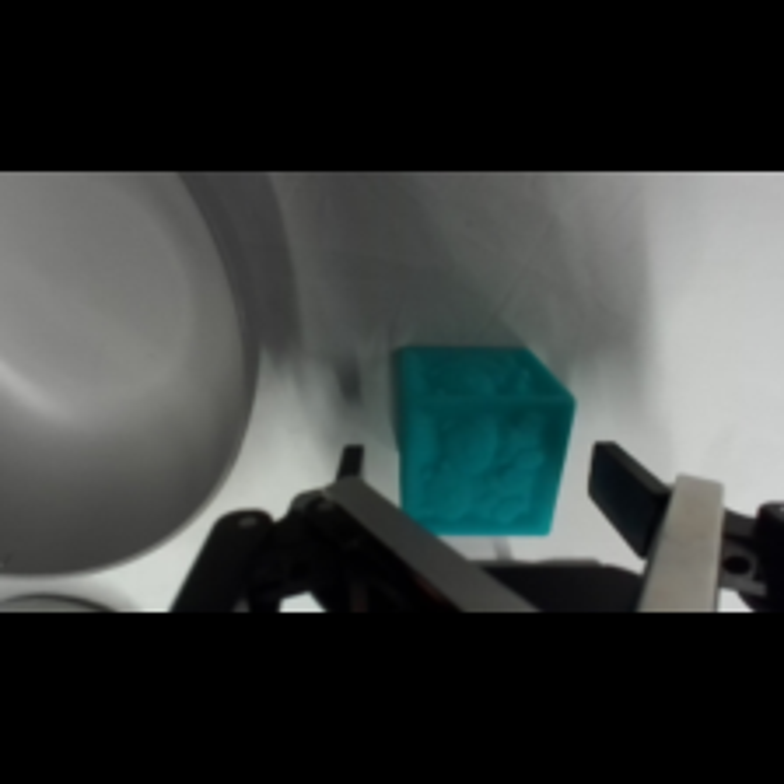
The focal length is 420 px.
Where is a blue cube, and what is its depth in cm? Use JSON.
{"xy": [481, 439], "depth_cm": 13.8}
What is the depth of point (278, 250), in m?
0.16
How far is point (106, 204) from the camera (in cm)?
15.2
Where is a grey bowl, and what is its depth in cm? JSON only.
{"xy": [106, 376], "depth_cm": 17.6}
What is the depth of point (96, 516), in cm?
15.9
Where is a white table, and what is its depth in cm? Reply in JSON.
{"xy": [701, 299], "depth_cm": 16.6}
